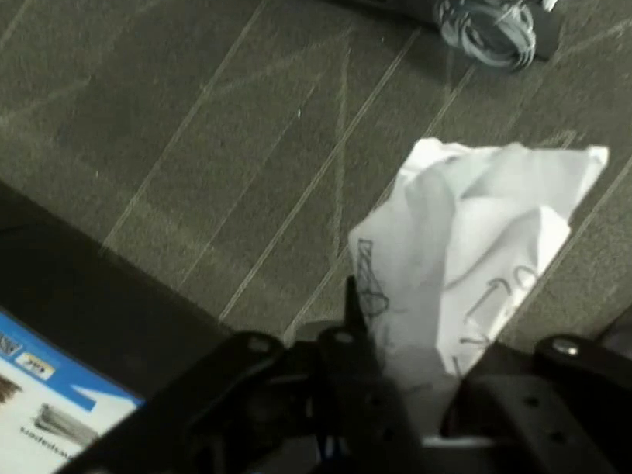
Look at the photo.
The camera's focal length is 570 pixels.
The distance from the floor at [208, 185] to the spot at pixel [568, 367] is 839 millimeters.
The distance of the crumpled paper wad at [458, 254] from the spot at pixel [281, 431] is about 55 millimeters.
Looking through the camera, the spot at pixel [374, 328] is about 138 millimeters away.
Looking through the camera, the floor at [208, 185] is about 922 millimeters away.
The distance from the camera to the spot at pixel [568, 367] is 122 millimeters.
A straight line from the spot at pixel [174, 83] to the spot at pixel [260, 243] would be 294 millimeters long.
